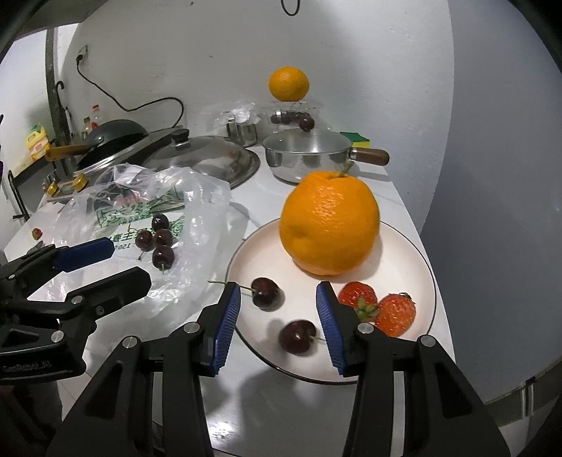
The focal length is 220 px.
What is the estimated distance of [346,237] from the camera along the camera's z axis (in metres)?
0.155

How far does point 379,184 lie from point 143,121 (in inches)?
33.26

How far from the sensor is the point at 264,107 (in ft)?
1.906

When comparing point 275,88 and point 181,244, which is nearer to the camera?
point 181,244

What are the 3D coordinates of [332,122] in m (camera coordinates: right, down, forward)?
(0.163, -0.321, 0.576)

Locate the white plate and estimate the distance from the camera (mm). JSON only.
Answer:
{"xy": [418, 253], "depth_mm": 180}

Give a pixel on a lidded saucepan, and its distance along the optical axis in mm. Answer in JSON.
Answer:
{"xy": [306, 155], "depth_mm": 317}

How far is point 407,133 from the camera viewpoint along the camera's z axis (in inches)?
20.95

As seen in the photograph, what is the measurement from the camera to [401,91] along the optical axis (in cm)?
45.8

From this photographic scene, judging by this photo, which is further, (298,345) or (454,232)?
(454,232)

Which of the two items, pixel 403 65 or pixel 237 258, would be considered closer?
pixel 237 258

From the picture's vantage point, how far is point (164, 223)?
11.15 inches

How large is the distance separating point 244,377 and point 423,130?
29.12 inches

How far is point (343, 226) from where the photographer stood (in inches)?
6.07

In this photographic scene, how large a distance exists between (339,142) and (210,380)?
1.337 feet

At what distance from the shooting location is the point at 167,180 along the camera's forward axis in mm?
284

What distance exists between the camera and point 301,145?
0.383 m

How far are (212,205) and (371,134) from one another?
55.4cm

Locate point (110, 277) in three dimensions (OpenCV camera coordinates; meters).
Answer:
(-0.090, 0.026, 0.090)
